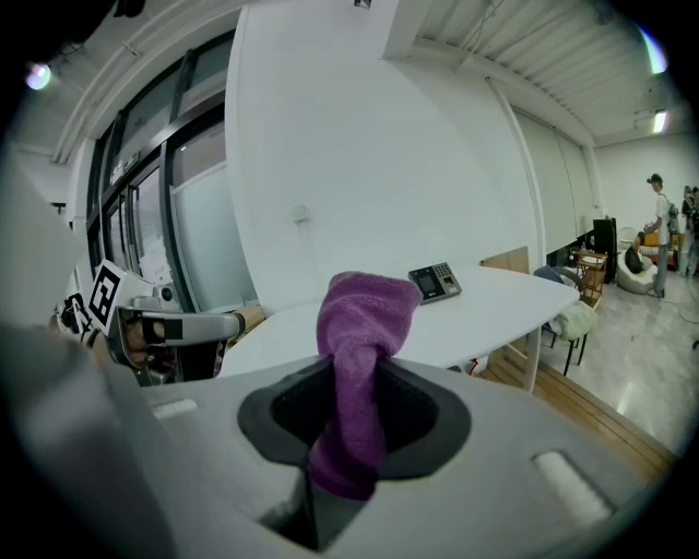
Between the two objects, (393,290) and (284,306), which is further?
(284,306)

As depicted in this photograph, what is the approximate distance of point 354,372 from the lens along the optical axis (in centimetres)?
8.9

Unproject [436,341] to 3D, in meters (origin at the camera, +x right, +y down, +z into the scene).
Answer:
(0.195, 0.150, 0.347)

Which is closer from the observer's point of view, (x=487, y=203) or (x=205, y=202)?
(x=487, y=203)

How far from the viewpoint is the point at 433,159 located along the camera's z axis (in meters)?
0.865

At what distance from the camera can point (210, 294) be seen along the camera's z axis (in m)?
1.226

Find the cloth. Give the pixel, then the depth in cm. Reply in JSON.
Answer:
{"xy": [359, 360], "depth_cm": 9.2}

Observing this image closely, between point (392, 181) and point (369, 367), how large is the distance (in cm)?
101.6

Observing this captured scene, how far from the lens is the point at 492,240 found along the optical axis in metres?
0.999

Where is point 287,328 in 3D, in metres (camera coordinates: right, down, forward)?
(-0.276, 0.220, 0.662)

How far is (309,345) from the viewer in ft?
1.605

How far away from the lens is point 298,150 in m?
0.795

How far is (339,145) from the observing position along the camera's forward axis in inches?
31.90

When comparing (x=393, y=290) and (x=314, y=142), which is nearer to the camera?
(x=393, y=290)

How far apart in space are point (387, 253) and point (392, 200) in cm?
31.5

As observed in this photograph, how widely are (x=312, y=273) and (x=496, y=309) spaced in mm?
843

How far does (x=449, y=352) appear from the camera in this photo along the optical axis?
0.979ft

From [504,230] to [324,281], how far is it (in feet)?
4.568
